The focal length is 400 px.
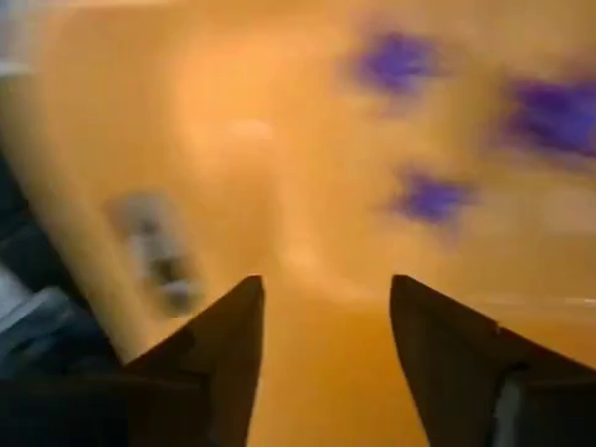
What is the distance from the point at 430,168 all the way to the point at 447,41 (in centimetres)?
3.8

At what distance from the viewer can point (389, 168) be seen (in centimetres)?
13.8

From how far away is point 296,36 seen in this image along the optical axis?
13.5cm

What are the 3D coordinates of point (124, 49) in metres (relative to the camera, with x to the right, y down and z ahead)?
(-0.046, -0.047, 0.106)

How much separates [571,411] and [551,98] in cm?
9.3

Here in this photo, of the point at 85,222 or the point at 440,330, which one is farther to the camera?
the point at 85,222

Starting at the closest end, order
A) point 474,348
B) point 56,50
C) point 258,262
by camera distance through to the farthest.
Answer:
point 474,348, point 56,50, point 258,262

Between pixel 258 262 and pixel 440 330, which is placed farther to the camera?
pixel 258 262

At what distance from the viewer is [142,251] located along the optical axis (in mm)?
133

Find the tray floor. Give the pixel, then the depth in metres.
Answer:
[261,148], 0.156 metres

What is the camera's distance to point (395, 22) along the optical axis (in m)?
0.12

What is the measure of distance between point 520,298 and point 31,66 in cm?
15.9

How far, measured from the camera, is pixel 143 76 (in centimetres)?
11.5

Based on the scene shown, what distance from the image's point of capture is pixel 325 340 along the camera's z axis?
14.5 centimetres

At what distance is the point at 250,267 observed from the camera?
15.7 centimetres

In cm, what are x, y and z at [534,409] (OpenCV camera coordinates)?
(3.0, 2.4, 5.1)

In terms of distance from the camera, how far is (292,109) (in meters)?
0.15

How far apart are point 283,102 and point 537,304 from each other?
0.11 m
